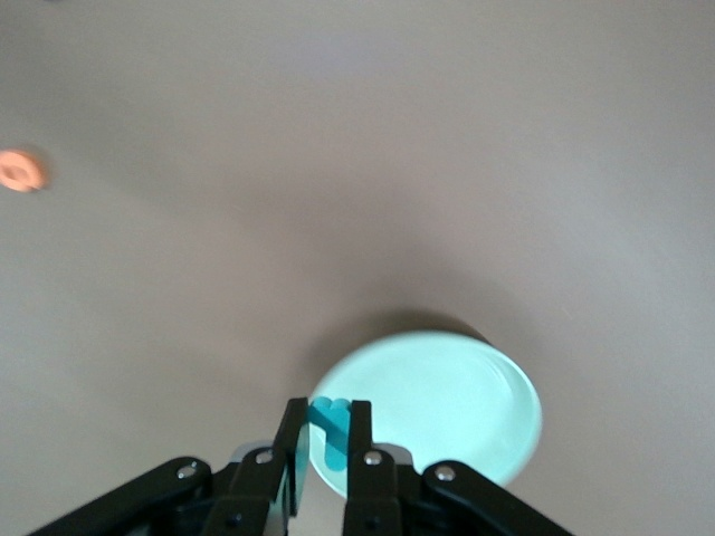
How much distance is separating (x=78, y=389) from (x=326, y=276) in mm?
238

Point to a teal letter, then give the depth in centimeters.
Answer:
(331, 422), 14.8 centimeters

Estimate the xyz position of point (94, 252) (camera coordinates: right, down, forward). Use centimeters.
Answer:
(-19.5, -1.2, 31.4)

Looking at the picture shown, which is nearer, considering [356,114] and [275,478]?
[275,478]

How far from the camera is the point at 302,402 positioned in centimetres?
15.4

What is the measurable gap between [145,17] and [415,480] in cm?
28.7

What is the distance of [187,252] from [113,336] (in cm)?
10.1

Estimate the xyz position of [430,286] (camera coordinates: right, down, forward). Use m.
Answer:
(0.054, 0.013, 0.334)

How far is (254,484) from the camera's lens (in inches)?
4.22

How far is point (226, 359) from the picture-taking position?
0.356 metres

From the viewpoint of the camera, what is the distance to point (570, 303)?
0.345 m

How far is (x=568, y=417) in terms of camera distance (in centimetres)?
39.5

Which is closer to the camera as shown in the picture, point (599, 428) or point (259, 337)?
point (259, 337)

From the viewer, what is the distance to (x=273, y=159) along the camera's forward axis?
0.291m

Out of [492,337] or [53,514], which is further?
[53,514]

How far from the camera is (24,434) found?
15.05 inches

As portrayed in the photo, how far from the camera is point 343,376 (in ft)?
1.166

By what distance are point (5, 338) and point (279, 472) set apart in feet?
1.142
